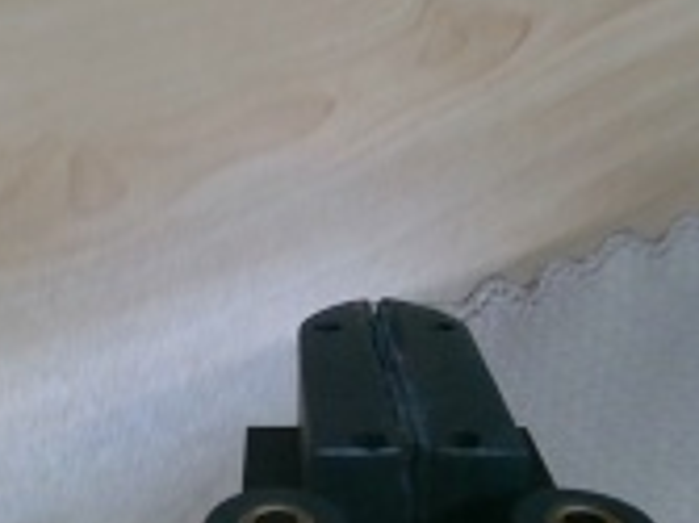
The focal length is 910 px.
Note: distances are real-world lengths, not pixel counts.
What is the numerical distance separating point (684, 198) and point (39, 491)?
0.532ft

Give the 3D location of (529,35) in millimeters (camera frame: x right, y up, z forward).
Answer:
(45, 57, 240)

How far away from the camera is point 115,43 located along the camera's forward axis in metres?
0.197

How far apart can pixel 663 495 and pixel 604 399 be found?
0.076 ft

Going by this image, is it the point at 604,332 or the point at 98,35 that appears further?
the point at 98,35

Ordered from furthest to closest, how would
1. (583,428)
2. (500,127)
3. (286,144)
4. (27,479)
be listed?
(500,127), (286,144), (583,428), (27,479)

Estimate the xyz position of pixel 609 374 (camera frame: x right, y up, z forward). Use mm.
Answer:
(47, -21, 170)

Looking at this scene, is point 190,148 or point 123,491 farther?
point 190,148

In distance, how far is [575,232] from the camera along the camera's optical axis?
20.8 centimetres

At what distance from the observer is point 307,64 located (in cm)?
21.1

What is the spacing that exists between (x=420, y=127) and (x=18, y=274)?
0.096 m

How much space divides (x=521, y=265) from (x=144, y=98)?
87 mm

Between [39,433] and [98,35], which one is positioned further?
[98,35]

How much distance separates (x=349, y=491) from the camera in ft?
0.254

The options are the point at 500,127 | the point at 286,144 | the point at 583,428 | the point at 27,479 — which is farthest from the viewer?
the point at 500,127

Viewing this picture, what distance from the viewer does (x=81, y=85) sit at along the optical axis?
7.42 inches

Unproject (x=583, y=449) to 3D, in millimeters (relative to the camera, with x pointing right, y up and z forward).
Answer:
(43, -35, 169)

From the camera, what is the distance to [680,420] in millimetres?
177

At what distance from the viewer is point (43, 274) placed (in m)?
0.163

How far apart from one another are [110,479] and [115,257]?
0.044 m

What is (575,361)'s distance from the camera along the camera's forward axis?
0.167 m

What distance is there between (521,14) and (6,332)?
15.7cm

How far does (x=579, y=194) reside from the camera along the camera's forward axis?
21.4 cm
